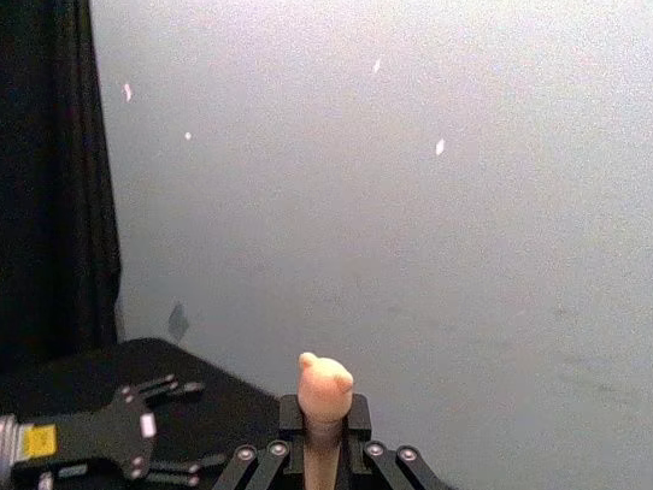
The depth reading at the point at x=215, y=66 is sixty-eight centimetres.
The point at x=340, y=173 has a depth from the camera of fifty-six centimetres.
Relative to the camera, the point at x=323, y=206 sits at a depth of fifty-nine centimetres.
